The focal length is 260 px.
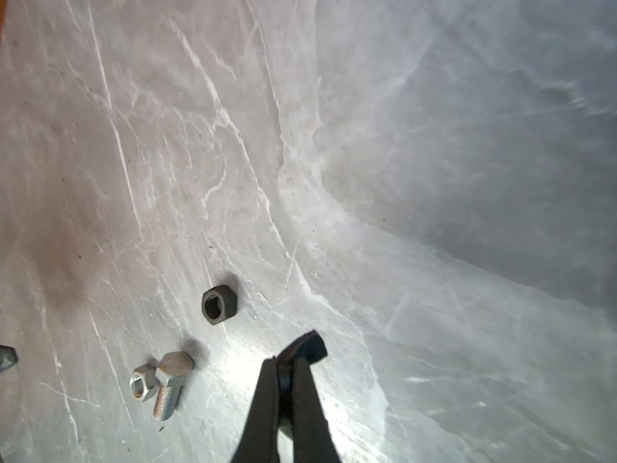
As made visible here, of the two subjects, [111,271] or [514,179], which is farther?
[111,271]

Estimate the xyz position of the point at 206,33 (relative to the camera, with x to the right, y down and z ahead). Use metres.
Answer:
(-0.088, -0.160, 0.213)

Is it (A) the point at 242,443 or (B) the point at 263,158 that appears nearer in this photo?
(A) the point at 242,443

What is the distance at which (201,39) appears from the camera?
21.5 cm

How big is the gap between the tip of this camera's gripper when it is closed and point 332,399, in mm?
87

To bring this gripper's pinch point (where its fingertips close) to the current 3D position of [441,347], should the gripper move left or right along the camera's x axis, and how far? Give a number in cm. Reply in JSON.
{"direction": "right", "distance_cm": 7.8}

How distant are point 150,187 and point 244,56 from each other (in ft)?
0.46

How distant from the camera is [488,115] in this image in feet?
0.45

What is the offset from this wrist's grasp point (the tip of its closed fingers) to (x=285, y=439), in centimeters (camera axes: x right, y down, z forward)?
(-0.6, 8.0, 7.7)

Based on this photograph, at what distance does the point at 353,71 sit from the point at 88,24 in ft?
1.16

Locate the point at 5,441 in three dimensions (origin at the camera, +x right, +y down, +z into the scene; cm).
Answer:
(-43.6, 28.3, 34.0)

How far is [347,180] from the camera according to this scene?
0.537ft

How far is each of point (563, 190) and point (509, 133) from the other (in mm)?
33

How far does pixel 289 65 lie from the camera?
181 millimetres

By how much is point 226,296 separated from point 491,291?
15.6cm

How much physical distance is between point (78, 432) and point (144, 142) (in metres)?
0.31

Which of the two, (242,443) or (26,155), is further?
(26,155)

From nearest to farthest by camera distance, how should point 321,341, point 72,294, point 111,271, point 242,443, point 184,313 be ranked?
point 242,443
point 321,341
point 184,313
point 111,271
point 72,294

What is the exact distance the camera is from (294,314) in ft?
0.57

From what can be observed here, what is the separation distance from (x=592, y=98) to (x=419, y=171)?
72 millimetres

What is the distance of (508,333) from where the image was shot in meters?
0.13

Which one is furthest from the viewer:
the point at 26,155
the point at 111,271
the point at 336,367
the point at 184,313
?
the point at 26,155

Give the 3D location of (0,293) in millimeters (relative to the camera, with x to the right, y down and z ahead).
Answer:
(-483, 92, 365)

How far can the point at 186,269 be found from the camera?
0.700ft

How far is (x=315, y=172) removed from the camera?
172mm

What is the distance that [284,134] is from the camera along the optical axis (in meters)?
0.18

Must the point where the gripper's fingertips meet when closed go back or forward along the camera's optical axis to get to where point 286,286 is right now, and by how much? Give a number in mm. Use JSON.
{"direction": "forward", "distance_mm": 82}
